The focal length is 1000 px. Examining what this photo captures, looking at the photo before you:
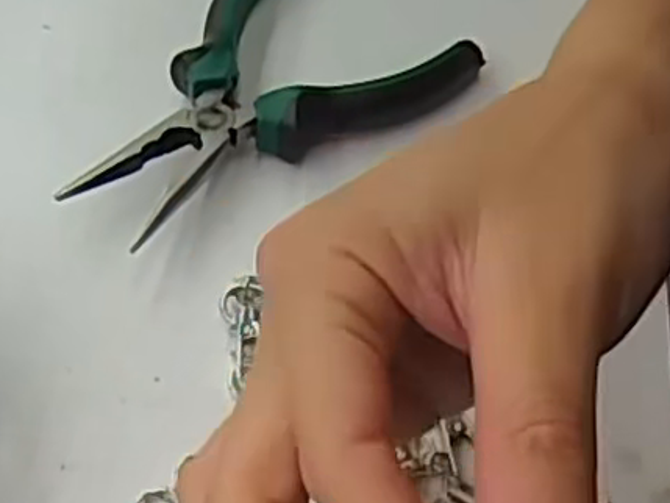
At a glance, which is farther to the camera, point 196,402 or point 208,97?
point 208,97

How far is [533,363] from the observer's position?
0.160 meters

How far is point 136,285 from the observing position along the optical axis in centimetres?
31.6

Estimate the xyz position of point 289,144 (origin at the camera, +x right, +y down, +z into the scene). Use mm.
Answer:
(-17, -36, 350)

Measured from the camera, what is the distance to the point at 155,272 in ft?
1.042

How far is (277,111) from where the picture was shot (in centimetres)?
34.0

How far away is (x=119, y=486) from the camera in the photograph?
27.6 cm

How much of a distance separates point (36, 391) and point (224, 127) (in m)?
0.109

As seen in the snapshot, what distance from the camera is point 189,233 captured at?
325 mm

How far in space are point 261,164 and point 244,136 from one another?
1.2 centimetres

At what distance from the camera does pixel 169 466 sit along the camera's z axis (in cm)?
28.1

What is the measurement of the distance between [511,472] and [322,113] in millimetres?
220

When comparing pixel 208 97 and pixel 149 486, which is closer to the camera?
pixel 149 486

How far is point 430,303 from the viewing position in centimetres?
17.9

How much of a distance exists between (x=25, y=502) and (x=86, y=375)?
42 mm

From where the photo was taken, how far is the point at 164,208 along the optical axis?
318 millimetres

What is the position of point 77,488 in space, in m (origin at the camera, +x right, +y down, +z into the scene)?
(-0.074, 0.068, 0.275)

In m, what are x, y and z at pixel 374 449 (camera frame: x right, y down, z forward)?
(0.006, 0.033, 0.163)

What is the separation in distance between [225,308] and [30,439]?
7.2 centimetres

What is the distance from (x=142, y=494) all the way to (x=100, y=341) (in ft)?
0.174
